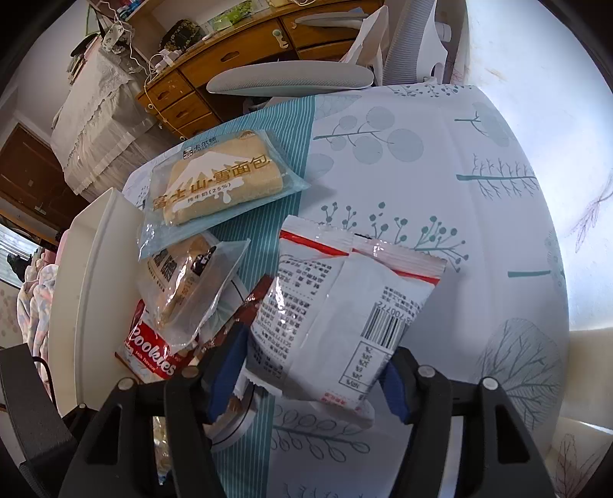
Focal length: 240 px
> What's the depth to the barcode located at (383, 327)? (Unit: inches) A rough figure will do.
4 inches.
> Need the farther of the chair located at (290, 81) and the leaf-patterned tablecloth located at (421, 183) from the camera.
The chair.
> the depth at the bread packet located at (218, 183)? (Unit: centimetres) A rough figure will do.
17 centimetres.
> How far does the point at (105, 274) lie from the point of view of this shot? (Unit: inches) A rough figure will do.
7 inches.
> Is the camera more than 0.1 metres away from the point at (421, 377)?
No.
